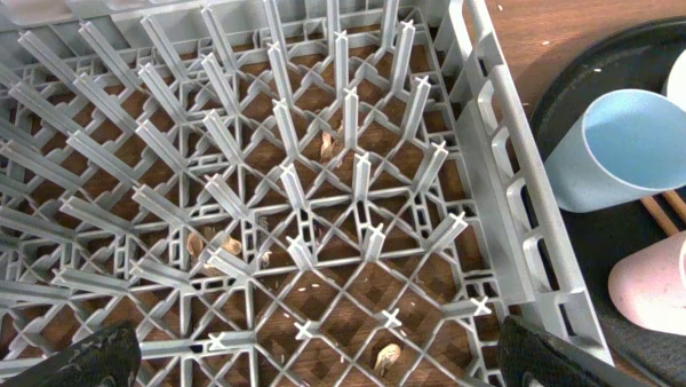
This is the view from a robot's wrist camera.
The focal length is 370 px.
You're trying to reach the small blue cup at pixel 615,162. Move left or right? That's right.
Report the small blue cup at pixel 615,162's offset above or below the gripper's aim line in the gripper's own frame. You'd move 27 mm down.
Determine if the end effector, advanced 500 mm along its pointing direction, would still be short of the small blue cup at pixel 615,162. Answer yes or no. no
